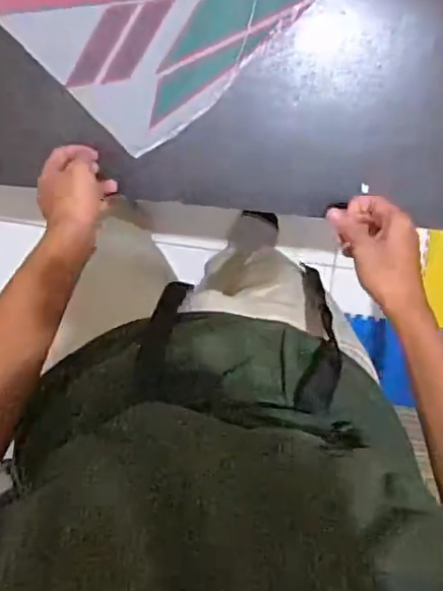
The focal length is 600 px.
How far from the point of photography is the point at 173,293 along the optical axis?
59.4cm

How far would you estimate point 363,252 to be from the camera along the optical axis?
0.587m

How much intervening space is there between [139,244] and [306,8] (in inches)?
18.48

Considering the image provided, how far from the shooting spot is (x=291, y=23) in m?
0.635

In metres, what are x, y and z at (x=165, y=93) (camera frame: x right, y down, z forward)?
(-0.065, -0.232, 0.663)

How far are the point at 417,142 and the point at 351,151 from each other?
0.077 m

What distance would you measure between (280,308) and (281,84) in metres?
0.258

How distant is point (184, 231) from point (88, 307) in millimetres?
593

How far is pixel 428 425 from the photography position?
1.732 feet

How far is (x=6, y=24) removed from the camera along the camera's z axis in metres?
0.640

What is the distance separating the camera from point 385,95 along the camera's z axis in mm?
662

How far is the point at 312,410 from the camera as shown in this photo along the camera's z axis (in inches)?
18.09

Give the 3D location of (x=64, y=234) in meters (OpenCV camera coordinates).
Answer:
(-0.144, -0.058, 0.550)

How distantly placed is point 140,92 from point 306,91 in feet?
0.623

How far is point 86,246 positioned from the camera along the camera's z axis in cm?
57.3

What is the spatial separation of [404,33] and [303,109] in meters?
0.142

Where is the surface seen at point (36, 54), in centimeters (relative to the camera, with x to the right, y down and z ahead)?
(-21.1, -27.4, 65.2)

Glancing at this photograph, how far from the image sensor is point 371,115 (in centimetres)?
66.9
